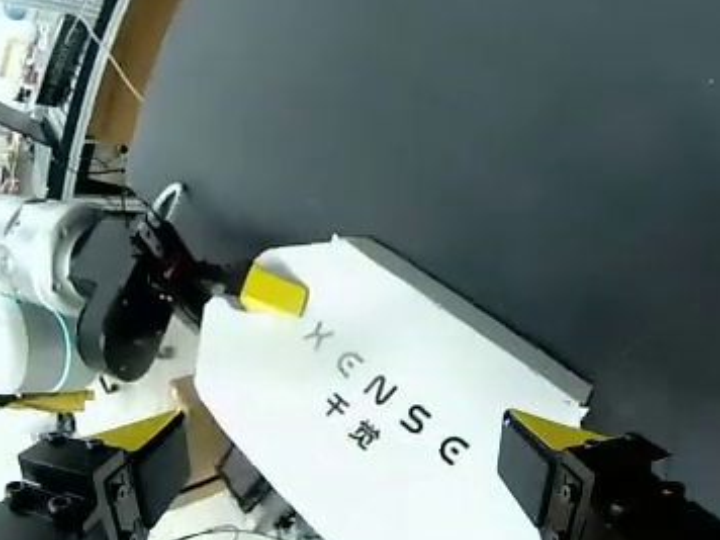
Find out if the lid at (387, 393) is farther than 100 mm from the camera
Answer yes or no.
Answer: Yes.
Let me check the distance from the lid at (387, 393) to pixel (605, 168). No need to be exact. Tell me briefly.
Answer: 185 mm or so.
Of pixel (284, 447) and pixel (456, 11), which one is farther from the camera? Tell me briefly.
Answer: That's pixel (456, 11).
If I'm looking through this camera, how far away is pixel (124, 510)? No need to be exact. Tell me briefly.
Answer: It's about 69 mm away.
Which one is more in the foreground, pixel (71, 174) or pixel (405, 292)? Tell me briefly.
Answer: Pixel (405, 292) is in front.
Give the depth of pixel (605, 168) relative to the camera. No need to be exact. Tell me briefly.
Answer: It's about 219 mm away.
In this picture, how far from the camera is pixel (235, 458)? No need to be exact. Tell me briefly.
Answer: 1134 mm.
